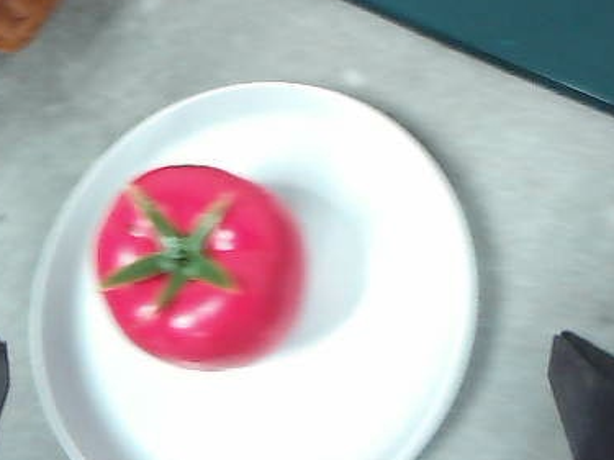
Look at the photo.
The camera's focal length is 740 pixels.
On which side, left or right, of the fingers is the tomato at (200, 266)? Should be left.
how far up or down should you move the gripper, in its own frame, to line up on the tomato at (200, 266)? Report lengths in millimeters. The up/down move of the end effector in its own frame that lines it up with the tomato at (200, 266) is 47mm down.
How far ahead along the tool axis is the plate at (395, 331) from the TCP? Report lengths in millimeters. 143mm forward.
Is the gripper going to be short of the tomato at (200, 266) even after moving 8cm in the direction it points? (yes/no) Yes.
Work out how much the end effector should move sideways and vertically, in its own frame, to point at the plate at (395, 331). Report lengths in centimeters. To center the plate at (395, 331) on the tool axis, the gripper moves 4.5cm right and 8.7cm down.
